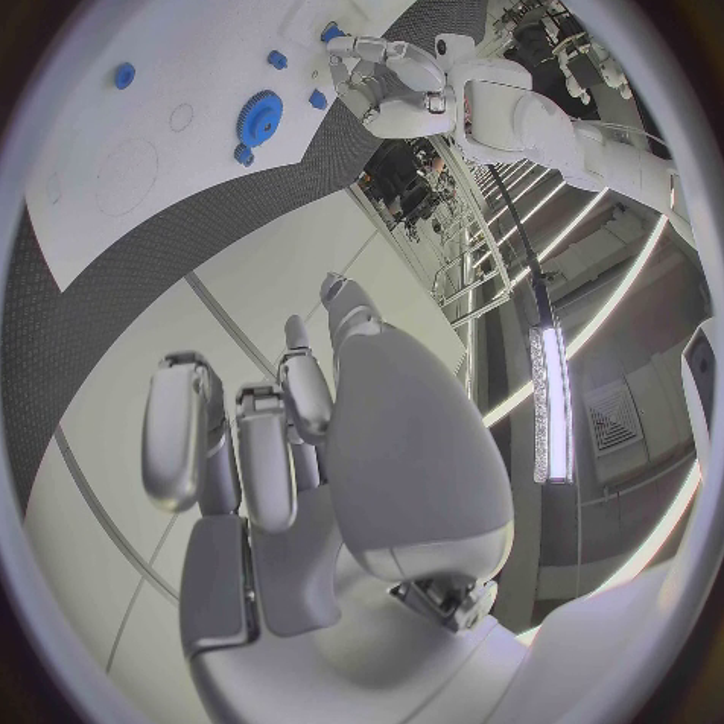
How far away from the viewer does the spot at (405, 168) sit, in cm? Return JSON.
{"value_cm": 139.9}
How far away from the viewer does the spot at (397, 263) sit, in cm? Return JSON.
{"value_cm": 127.5}
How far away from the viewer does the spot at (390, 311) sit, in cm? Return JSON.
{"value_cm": 130.2}
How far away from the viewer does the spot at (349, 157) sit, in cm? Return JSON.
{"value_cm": 46.1}
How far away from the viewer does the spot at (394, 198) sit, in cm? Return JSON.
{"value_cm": 159.5}
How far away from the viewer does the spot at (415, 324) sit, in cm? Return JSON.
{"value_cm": 133.8}
